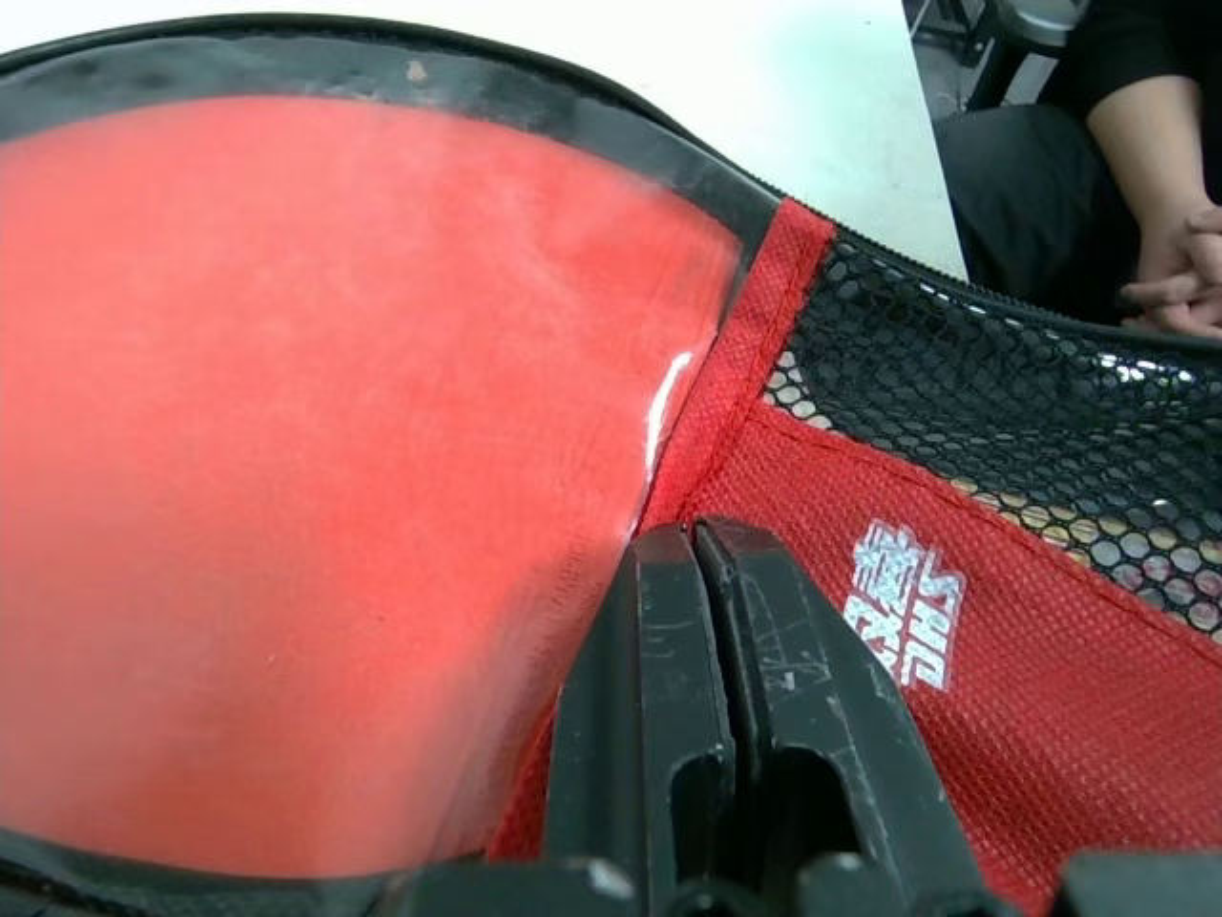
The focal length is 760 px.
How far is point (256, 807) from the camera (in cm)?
8.5
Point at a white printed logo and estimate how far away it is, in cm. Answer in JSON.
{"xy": [902, 606], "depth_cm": 10.4}
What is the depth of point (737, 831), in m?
0.06
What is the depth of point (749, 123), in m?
0.26
